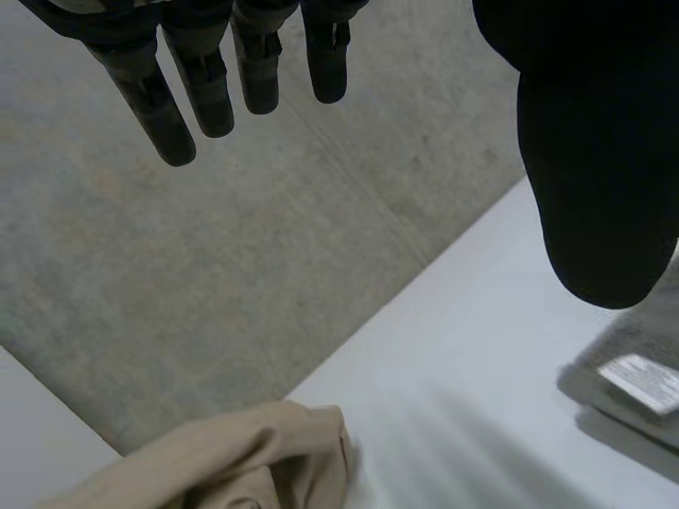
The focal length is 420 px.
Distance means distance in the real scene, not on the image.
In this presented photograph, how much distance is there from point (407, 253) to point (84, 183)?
20.32 inches

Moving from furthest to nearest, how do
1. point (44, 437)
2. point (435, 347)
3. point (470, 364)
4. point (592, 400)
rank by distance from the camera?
point (44, 437), point (435, 347), point (470, 364), point (592, 400)

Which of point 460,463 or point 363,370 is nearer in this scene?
point 460,463

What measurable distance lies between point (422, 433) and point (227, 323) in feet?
1.302

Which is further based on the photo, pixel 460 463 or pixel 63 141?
pixel 63 141

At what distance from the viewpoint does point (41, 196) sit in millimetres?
603

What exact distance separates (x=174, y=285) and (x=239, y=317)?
0.111m

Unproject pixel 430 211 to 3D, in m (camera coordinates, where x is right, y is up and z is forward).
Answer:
(0.154, 0.080, 0.718)

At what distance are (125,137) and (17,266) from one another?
246mm

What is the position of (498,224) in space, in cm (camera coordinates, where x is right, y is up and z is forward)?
(24.5, 5.3, 64.6)

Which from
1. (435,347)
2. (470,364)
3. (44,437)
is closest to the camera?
(470,364)

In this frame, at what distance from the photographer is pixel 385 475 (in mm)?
352

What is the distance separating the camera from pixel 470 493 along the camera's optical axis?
0.280 meters

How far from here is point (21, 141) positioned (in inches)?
23.38

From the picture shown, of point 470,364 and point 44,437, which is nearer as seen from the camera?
point 470,364

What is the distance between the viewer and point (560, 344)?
1.097 feet

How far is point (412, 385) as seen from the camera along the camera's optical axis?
0.438 meters

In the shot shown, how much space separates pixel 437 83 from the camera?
70.7 cm

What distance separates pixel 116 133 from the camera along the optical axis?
61.7cm

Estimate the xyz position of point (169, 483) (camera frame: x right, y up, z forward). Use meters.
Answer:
(-0.112, -0.147, 0.270)

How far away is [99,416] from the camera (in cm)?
63.8

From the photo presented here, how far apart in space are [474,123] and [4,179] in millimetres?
738

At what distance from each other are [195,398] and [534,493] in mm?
548
